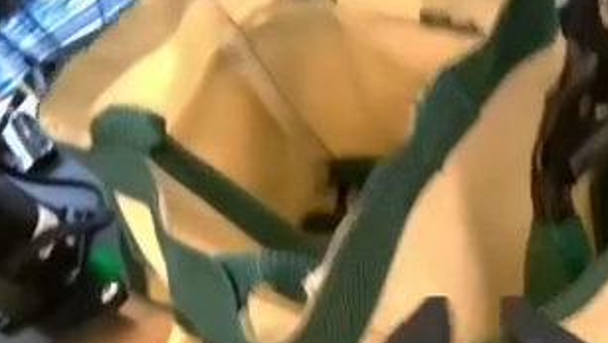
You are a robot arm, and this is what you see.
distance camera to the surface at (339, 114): 12.0 in.
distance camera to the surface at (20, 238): 14.6 in.
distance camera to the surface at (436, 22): 7.9 in.
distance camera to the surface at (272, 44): 11.1 in.
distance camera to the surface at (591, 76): 5.4 in.
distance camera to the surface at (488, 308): 5.9 in.
